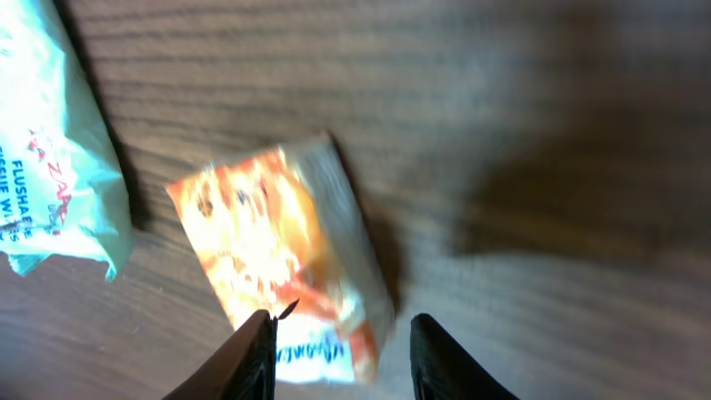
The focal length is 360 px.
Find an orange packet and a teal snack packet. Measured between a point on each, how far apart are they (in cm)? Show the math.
Orange packet: at (268, 207), depth ≈ 10.2 cm
Teal snack packet: at (64, 218), depth ≈ 13.8 cm
Offset across the image ≈ 8.7 cm
Depth offset = 13.8 - 10.2 = 3.6 cm
Distance = sqrt(offset across the image^2 + depth offset^2) = sqrt(8.7^2 + 3.6^2) = 9.4 cm
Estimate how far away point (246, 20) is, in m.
0.107
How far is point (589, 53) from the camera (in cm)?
7.8
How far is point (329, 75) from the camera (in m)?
0.103
